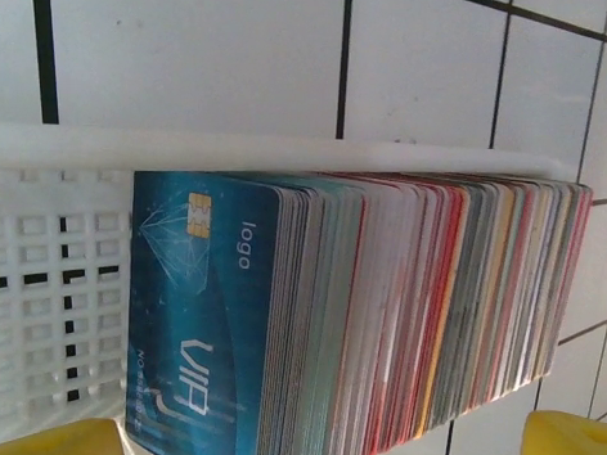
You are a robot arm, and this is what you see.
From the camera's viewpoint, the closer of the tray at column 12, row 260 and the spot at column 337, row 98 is the tray at column 12, row 260.
